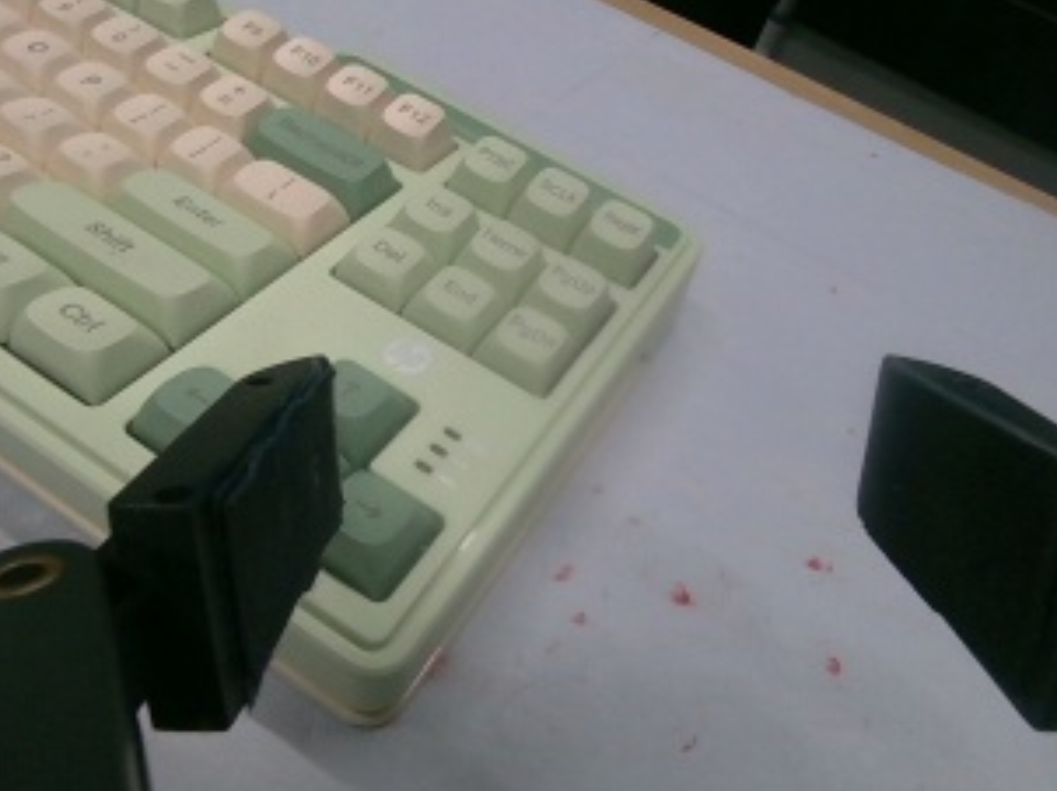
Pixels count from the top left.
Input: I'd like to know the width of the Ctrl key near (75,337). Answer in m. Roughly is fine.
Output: Best guess: 0.02 m.
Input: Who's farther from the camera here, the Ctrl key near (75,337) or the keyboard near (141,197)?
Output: The keyboard, by depth.
